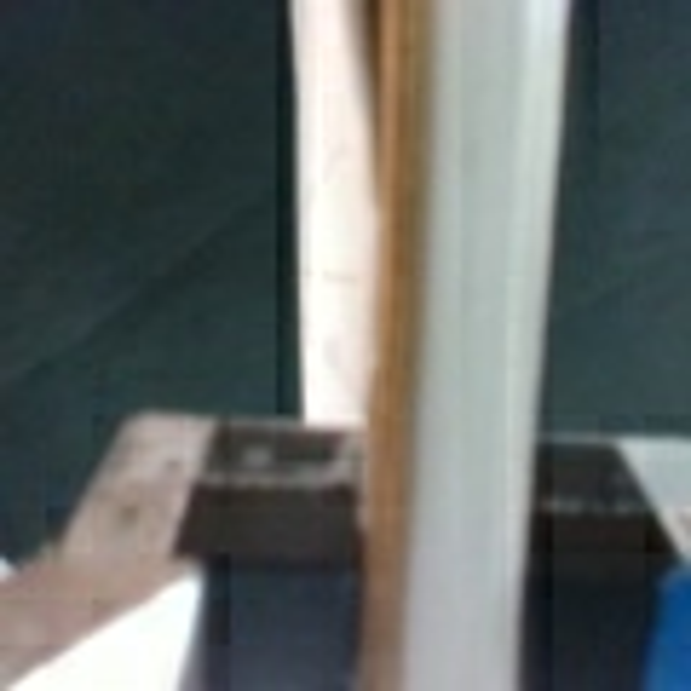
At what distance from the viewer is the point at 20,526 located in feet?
2.25

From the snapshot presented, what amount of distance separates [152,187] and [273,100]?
0.10m

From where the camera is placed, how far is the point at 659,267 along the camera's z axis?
595 mm

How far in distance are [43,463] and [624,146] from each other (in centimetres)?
47.1

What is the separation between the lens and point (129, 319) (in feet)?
2.01

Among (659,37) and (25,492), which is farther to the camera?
(25,492)

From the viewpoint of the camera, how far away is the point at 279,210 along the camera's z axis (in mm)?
583

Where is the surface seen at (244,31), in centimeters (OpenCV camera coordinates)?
(-7.9, -20.9, 53.9)

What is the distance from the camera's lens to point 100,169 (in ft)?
1.88

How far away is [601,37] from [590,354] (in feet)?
0.68

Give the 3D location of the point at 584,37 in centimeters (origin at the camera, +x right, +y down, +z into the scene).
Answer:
(12.8, -20.3, 53.5)

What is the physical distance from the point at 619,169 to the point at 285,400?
0.28 meters

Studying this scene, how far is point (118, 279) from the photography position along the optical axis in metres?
0.60

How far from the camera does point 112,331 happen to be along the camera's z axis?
0.62m

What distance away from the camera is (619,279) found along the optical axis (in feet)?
1.96

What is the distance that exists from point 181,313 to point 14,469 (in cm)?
18.3

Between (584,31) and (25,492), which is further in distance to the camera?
(25,492)

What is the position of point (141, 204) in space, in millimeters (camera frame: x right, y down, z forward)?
(-154, -112, 580)

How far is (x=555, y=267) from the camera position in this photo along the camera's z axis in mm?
594

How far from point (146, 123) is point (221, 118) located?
0.05 meters
